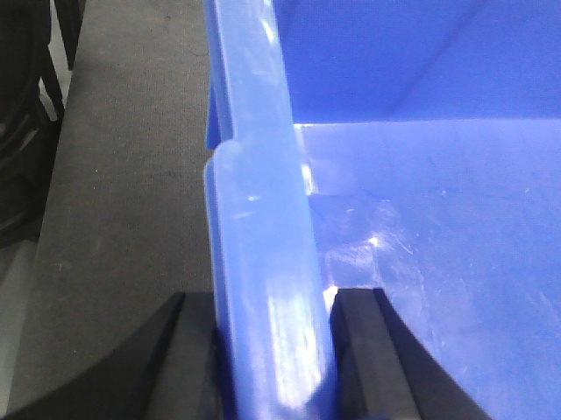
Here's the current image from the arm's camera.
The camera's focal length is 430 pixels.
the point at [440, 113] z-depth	323 millimeters.
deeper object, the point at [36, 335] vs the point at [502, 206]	The point at [36, 335].
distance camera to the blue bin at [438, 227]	300 millimeters.
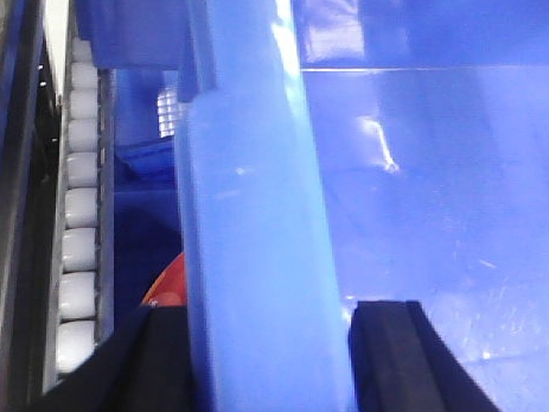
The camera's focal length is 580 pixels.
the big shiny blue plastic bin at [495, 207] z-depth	304 millimeters.
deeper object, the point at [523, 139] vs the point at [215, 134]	The point at [523, 139].
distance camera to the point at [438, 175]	304 millimeters.
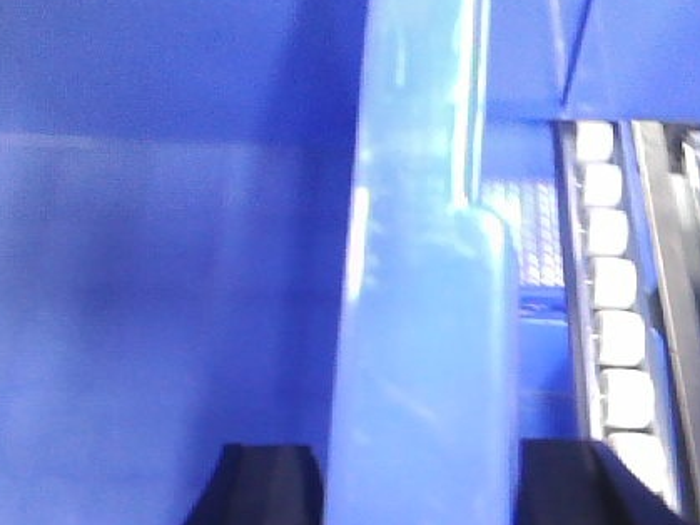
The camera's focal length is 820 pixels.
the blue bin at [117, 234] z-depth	298 millimeters.
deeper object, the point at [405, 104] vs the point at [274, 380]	The point at [274, 380].
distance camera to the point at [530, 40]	485 millimeters.
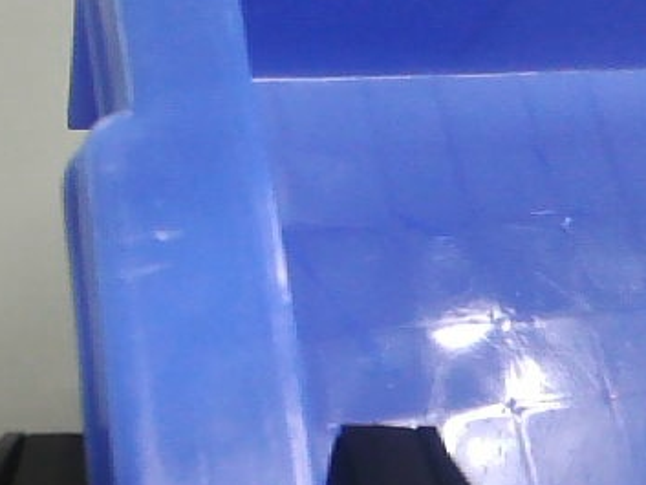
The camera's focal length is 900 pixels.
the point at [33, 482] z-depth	96 millimeters.
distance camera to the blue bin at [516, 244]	322 millimeters.
